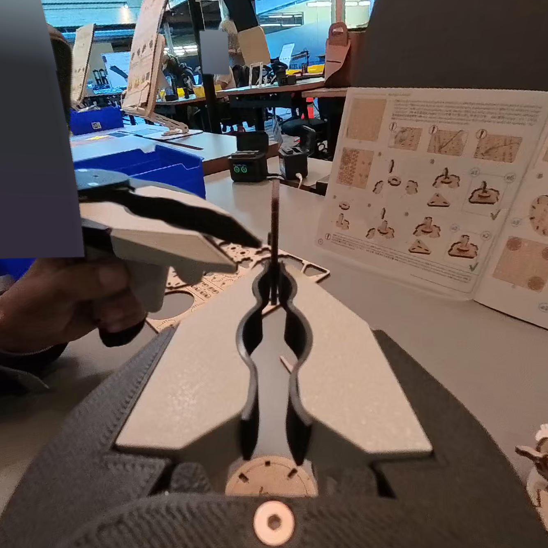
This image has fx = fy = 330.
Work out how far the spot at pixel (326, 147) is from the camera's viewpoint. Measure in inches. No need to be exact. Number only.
107
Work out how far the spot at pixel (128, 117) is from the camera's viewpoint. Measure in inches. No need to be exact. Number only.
196
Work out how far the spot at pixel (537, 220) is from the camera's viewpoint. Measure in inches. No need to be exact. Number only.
10
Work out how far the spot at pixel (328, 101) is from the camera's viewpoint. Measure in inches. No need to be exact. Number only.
94
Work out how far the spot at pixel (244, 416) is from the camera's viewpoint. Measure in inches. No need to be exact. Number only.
3
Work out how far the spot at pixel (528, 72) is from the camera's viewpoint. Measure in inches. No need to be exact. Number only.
11
